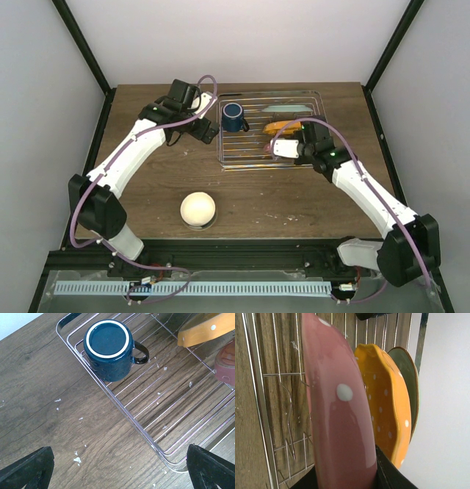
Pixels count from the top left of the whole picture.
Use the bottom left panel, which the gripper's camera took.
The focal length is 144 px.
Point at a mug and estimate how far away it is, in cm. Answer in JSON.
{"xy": [108, 348], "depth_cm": 23.0}
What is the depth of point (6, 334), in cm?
37.5
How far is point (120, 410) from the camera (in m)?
0.319
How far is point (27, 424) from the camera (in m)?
0.323
